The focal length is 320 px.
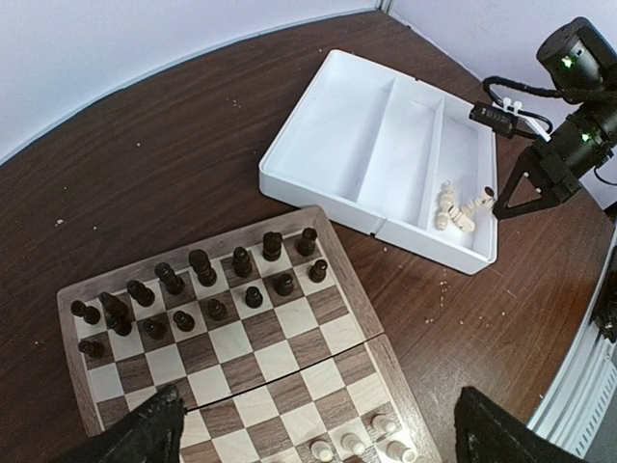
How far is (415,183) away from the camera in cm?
39.5

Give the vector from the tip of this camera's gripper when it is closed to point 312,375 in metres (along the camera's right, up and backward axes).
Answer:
(-0.005, -0.061, -0.166)

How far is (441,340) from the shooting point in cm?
31.6

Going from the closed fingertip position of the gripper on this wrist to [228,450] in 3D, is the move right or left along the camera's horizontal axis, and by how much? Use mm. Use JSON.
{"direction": "left", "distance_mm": 74}

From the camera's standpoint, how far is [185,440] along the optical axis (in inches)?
8.57

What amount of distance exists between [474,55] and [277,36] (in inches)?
16.92

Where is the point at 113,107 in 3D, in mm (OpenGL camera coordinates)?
(-298, 194, -383)

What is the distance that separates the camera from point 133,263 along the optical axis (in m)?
0.28

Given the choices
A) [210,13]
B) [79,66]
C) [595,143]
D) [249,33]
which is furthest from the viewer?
[249,33]

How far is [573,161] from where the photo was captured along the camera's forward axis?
0.25m

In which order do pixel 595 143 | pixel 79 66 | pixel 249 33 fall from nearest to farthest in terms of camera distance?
pixel 595 143 < pixel 79 66 < pixel 249 33

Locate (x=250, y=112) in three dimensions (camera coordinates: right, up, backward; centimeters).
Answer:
(-9.1, 17.3, -40.9)

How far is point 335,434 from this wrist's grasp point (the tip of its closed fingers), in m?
0.18

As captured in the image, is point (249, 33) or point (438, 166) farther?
point (249, 33)

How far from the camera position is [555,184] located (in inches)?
10.07

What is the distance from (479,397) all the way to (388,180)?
13.10 inches

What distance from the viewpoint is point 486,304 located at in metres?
0.34

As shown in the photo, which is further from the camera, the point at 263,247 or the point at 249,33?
the point at 249,33

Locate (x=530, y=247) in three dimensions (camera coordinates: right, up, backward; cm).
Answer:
(29.9, -1.0, -39.0)

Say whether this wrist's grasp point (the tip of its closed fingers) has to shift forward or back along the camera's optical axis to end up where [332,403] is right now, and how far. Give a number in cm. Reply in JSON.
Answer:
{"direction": "forward", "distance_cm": 15.8}

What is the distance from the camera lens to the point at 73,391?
0.760ft

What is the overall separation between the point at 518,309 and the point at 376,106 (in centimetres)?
34.1

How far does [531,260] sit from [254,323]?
36.7 centimetres

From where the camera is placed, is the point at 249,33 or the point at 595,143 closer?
the point at 595,143

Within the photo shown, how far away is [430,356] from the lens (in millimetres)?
306

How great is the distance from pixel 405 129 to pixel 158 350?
0.41m
